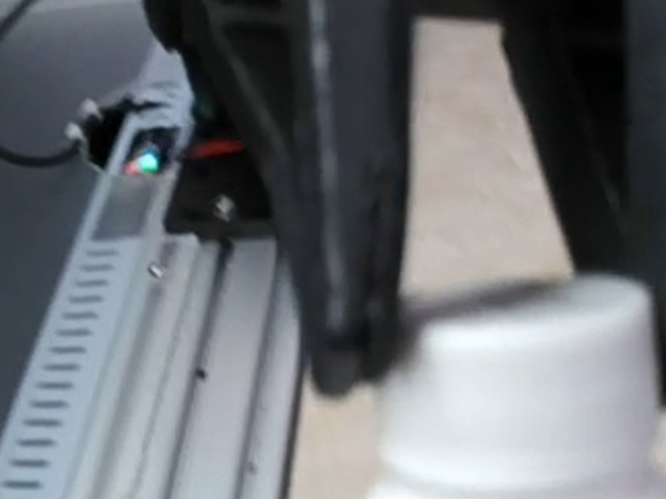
Picture the camera frozen in place: which way must the white bottle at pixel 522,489 move to reach the horizontal centre of the image?
=> Left.
Which way should someone move the round white cap at pixel 522,386 so it appears centred left-to-right in the photo, with the camera unchanged?
=> Left.
Is the round white cap at pixel 522,386 narrow enough to go between the gripper's fingers at their full opening of 6 centimetres? (yes/no)
=> Yes.
